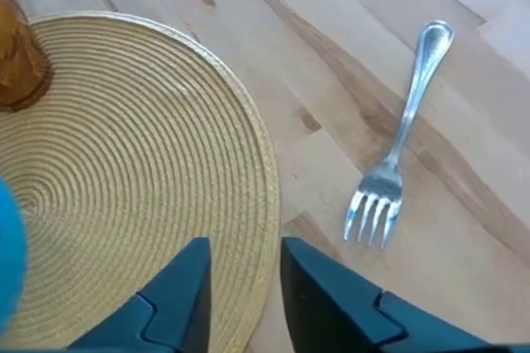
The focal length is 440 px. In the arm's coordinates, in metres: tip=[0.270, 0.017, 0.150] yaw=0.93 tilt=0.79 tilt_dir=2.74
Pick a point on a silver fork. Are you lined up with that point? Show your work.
Silver fork: pixel (377, 197)
Spot straight below the gripper: (294, 324)
Error right in the picture ≈ 0.056 m
Error up in the picture ≈ 0.075 m
Picture right, in the arm's axes = (cos(yaw), sin(yaw)) = (cos(0.93), sin(0.93)) = (0.598, 0.802)
Picture up, in the arm's axes = (-sin(yaw), cos(yaw)) = (-0.802, 0.598)
Move = error right × picture right + error up × picture up = 0.056 × (0.598, 0.802) + 0.075 × (-0.802, 0.598) = (-0.027, 0.090) m
New position = tip + move = (0.270, 0.017) + (-0.027, 0.090) = (0.243, 0.107) m
Length of the move = √((-0.027)² + 0.090²) = 0.094 m
Lined up (within 0.02 m)? 0.094 ≥ 0.02, so no
